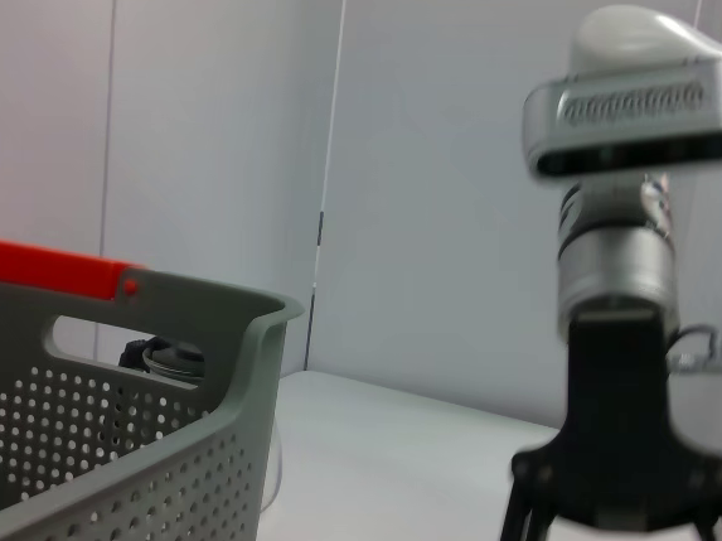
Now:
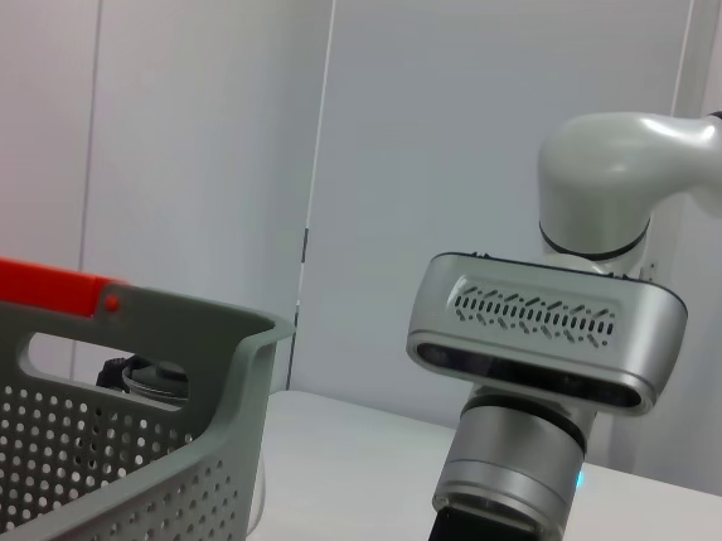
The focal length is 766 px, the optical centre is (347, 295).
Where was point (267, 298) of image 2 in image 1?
[284, 280]
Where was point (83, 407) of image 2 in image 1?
[106, 387]
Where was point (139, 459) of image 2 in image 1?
[159, 435]
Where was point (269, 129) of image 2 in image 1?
[283, 113]
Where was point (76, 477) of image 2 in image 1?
[100, 452]
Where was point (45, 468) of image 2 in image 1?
[71, 444]
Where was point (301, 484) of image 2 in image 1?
[318, 461]
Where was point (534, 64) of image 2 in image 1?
[547, 44]
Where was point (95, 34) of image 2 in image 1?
[110, 25]
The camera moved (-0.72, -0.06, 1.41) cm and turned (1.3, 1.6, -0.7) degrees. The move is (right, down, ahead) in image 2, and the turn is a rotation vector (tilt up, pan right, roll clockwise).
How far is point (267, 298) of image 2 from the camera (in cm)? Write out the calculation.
Match in image 1: (284, 280)
Lens distortion: small
Without the rotation = (284, 280) rotated by (-1.3, -1.6, 0.7) degrees = (263, 296)
Parallax in x = 263 − 267 = -4 px, too small to triangulate
Depth by eye ≈ 88.6 cm
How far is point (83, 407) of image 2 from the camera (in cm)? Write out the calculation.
Match in image 1: (106, 387)
Lens distortion: small
Without the rotation = (106, 387) rotated by (-1.3, -1.6, 0.7) degrees = (80, 402)
Parallax in y = 402 − 407 = -5 px, too small to triangulate
Depth by eye ≈ 43.7 cm
